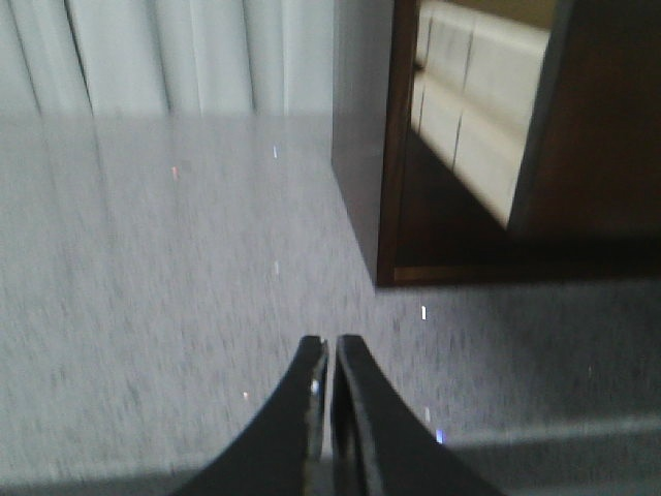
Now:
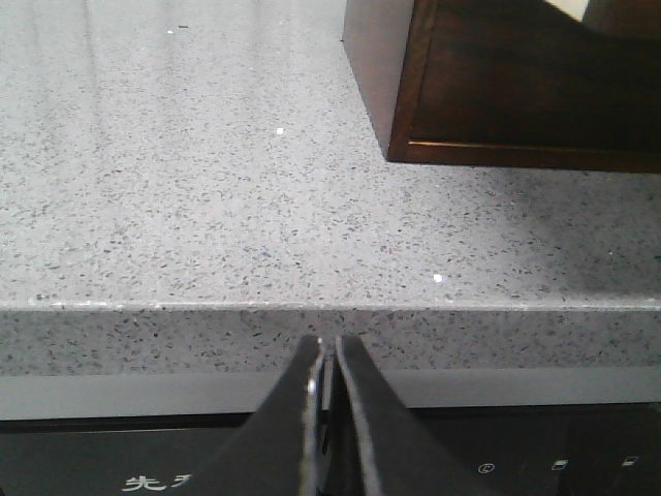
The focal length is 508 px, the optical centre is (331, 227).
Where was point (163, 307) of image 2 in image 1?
[172, 471]
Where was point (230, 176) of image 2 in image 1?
[232, 320]
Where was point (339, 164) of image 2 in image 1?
[332, 297]
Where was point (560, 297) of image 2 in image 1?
[543, 425]
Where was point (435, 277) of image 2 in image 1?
[425, 413]
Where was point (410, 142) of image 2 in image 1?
[395, 271]
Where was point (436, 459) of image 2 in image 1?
on the gripper
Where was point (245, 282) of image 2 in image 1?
hidden
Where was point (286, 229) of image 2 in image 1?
hidden
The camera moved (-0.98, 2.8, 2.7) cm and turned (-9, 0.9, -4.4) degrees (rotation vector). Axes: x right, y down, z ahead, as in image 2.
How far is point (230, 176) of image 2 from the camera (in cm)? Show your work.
Same point in image 1: (232, 320)
Lens distortion: small
With the camera's turn undone = (232, 320) rotated by (9, -0.9, 4.4) degrees = (221, 231)
Shift in y = 231 − 176 = 55 px
Pixels from centre = 231 − 227 = 4 px
Depth = (focal length × move down − pixels from centre × move ahead) / shift = (508 × 2.8 − 4 × 2.7) / 55 = (1422.4 − 10.8) / 55 = 1411.6 / 55 = 25.7 cm
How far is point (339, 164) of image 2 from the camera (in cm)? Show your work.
Same point in image 1: (332, 297)
Lens distortion: small
With the camera's turn undone = (332, 297) rotated by (9, -0.9, 4.4) degrees = (322, 216)
Shift in y = 216 − 164 = 52 px
Pixels from centre = 216 − 227 = -11 px
Depth = (focal length × move down − pixels from centre × move ahead) / shift = (508 × 2.8 − (-11) × 2.7) / 52 = (1422.4 − (-29.7)) / 52 = 1452.1 / 52 = 27.9 cm
